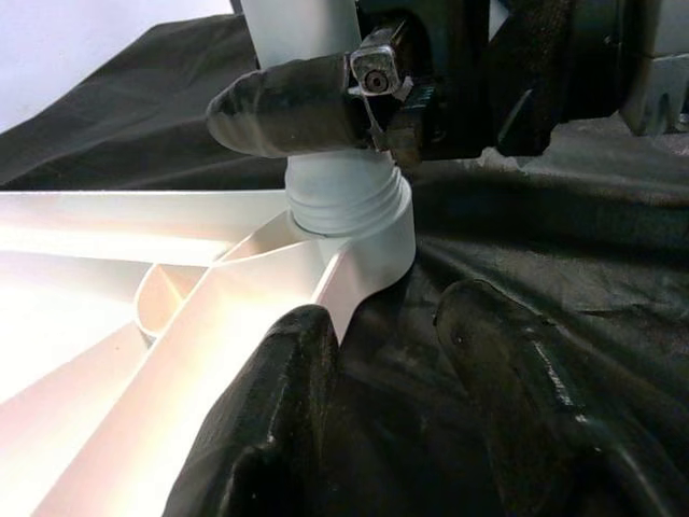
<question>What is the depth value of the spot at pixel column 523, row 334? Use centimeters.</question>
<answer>7.2 centimeters</answer>
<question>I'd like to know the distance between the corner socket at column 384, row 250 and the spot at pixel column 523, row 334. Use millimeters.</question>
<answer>115 millimeters</answer>
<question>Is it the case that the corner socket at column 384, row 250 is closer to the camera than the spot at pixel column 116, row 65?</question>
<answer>yes</answer>
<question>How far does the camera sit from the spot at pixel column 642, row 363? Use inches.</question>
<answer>6.1 inches</answer>
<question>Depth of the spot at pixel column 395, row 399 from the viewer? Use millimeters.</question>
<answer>169 millimeters</answer>
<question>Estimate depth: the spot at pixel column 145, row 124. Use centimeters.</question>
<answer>39.8 centimeters</answer>
